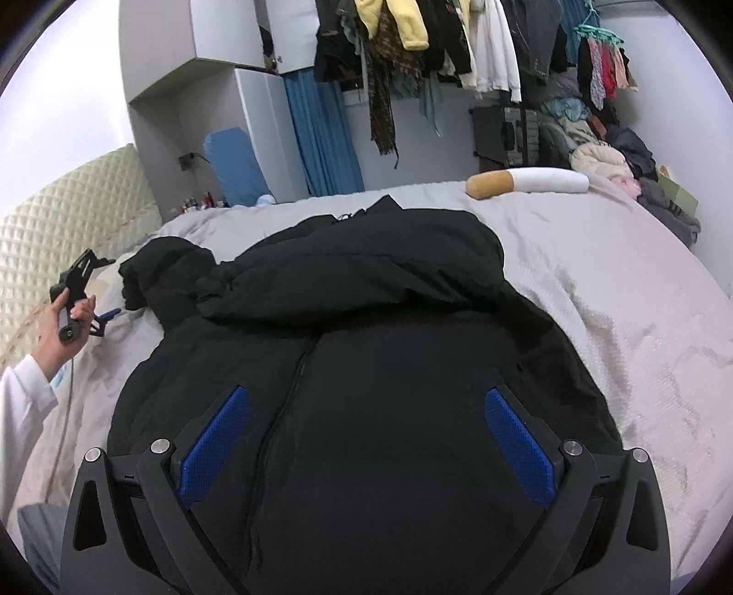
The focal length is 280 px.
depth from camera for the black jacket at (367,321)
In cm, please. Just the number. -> 31.4
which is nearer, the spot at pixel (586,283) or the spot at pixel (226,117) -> spot at pixel (586,283)
